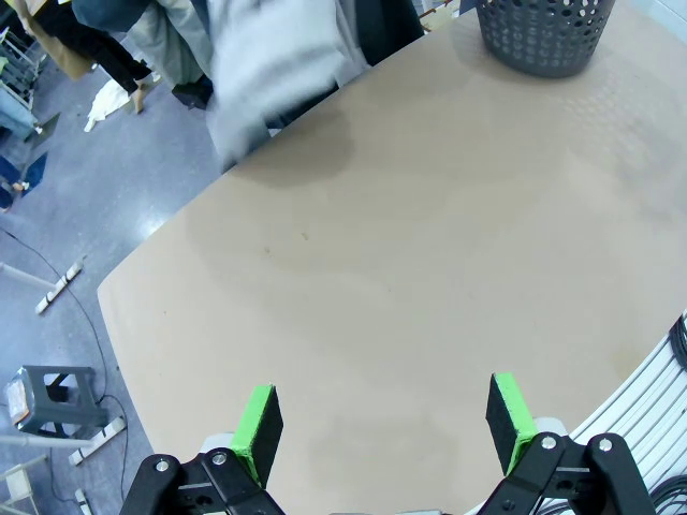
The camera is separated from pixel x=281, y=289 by 50.4 centimetres.
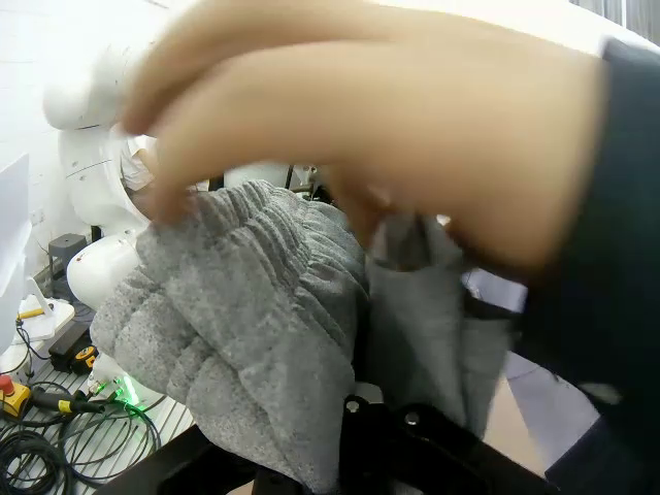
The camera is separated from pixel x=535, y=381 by 195.1 centimetres.
